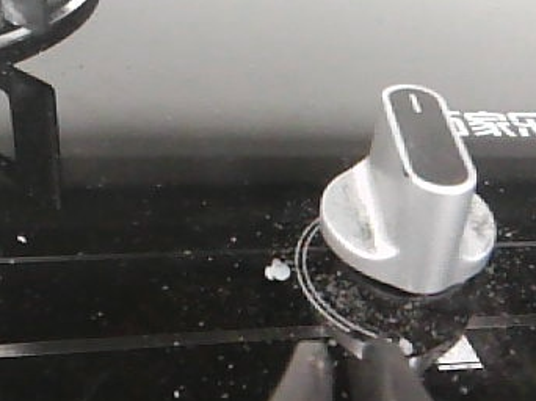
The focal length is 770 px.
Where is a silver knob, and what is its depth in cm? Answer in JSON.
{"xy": [406, 221], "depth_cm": 16.8}
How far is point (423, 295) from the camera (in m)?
0.18
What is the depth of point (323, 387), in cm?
9.5
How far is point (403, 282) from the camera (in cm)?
17.5
